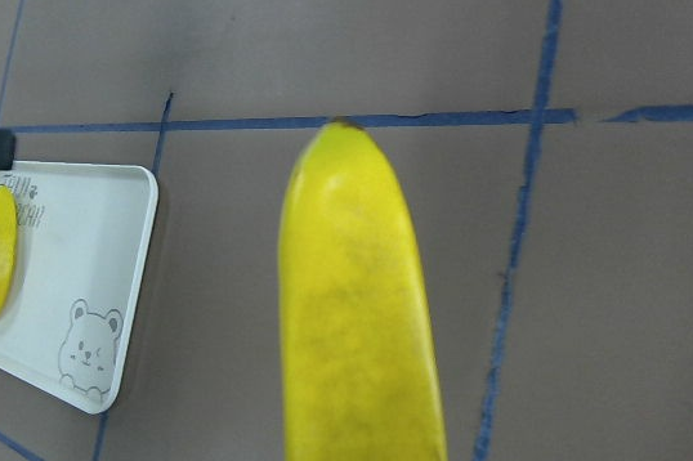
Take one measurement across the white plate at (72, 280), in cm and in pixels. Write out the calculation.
Physical size ≈ 26.9 cm
Edges: (31, 383), (77, 164)
Size in pixels = √((77 - 31)² + (383 - 164)²) = 224 px
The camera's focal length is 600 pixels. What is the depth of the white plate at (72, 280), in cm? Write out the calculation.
Depth = focal length × physical size / size in pixels = 600 × 26.9 / 224 = 72.1 cm
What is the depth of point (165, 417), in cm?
57.2
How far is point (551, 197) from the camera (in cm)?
38.7
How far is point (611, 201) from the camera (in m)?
0.365
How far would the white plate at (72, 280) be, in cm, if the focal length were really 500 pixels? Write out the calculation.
Depth = focal length × physical size / size in pixels = 500 × 26.9 / 224 = 60.0 cm
